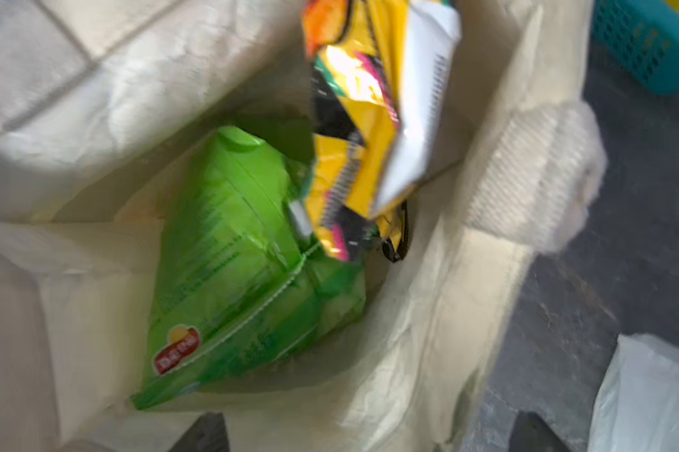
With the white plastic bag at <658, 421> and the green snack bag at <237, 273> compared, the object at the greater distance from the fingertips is the white plastic bag.
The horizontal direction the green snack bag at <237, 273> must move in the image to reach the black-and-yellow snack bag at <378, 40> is right.
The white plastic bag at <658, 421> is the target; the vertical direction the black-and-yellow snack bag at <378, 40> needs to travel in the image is down.
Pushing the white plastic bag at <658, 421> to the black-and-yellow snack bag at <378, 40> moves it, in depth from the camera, closer
